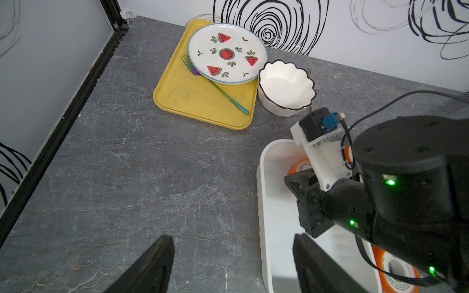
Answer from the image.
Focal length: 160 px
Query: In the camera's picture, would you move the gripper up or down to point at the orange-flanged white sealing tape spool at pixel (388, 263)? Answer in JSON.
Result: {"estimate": "down"}
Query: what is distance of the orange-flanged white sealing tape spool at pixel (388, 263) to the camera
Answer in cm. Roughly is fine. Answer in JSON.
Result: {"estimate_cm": 28}
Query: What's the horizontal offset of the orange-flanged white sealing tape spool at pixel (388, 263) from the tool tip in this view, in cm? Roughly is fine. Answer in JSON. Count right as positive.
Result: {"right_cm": 27}
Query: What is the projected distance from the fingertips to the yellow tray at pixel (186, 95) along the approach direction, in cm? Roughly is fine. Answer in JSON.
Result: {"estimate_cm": 33}
